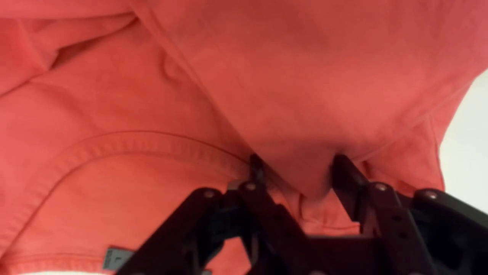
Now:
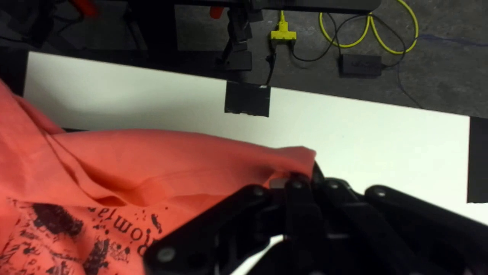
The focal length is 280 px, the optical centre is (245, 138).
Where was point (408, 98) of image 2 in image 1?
out of view
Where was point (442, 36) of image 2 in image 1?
out of view
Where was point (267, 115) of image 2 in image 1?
out of view
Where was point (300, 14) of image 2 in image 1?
out of view
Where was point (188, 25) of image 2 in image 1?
out of view
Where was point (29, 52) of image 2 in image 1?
out of view
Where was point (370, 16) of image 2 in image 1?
out of view
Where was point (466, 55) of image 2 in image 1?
out of view
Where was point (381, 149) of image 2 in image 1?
out of view
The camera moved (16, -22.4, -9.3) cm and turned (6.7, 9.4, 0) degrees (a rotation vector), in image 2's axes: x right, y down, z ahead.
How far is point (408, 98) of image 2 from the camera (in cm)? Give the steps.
Match in image 1: out of view, so can't triangulate
Estimated depth ≈ 126.7 cm
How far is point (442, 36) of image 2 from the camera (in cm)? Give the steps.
Match in image 1: out of view, so can't triangulate
Estimated depth ≈ 129.5 cm
